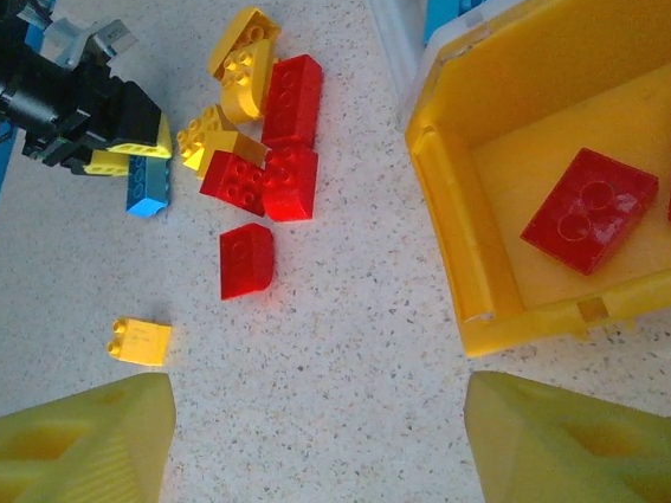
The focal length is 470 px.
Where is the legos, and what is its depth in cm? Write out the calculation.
Position in the image: (292, 95)
Edges: (268, 98), (318, 105)
Apparent size = sqrt((318 - 268)^2 + (105 - 98)^2) = 50 px
Actual size: about 3.7 cm
Distance from the camera = focal length * actual size / apparent size = 470 * 3.7 / 50 = 34.8 cm
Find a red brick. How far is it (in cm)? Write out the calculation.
Position in the image: (588, 211)
Edges: (557, 259), (624, 164)
Apparent size = sqrt((624 - 557)^2 + (259 - 164)^2) = 116 px
Actual size: about 4.8 cm
Distance from the camera = focal length * actual size / apparent size = 470 * 4.8 / 116 = 19.4 cm
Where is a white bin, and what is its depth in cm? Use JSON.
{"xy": [387, 0], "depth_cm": 26.7}
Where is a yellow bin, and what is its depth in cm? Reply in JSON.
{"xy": [452, 232], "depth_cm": 21.4}
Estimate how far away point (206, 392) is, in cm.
32.8
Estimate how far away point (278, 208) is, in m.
0.315
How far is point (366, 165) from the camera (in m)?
0.299
